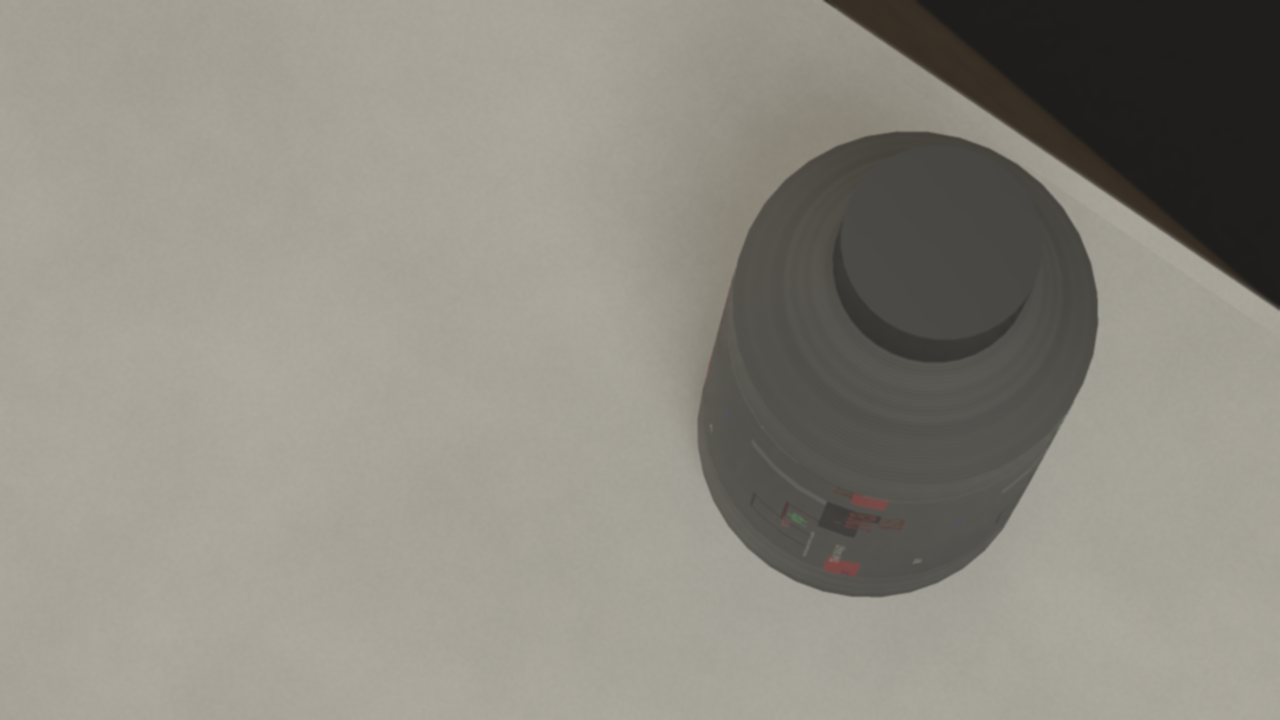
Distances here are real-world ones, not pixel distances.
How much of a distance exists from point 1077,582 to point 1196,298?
0.05 meters

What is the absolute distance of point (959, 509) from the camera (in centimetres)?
81.0

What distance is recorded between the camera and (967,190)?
764 mm

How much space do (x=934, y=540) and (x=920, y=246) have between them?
81 mm

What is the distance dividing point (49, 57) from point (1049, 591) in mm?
193

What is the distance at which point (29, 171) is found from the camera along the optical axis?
0.88m

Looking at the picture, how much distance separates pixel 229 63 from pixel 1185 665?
19.2cm

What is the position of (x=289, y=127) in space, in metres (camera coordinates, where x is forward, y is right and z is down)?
(0.881, -0.060, -0.040)

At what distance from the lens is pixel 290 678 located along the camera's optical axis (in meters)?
0.86

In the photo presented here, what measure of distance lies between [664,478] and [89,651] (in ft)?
0.33

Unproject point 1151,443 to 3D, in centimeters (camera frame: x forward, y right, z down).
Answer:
(87.5, 8.7, 1.4)

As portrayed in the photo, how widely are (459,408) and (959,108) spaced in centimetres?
10.2

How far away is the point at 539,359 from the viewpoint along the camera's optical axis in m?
0.87

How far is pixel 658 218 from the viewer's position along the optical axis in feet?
2.89

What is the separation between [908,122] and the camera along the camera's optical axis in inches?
34.93

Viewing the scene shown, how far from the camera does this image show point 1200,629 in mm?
867

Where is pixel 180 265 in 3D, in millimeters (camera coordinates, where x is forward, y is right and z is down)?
(873, -78, -16)

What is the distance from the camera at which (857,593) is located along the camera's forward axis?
0.86 m
